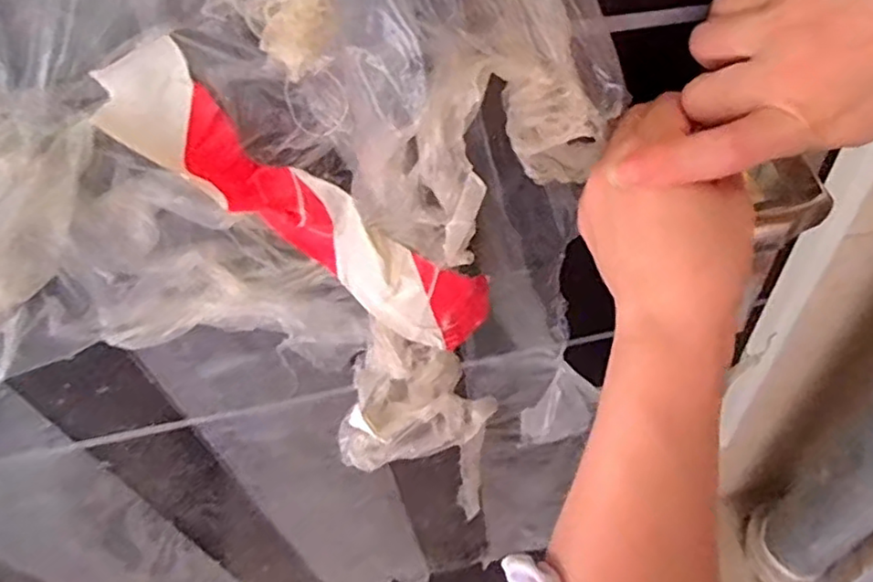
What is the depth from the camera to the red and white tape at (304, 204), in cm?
30.7
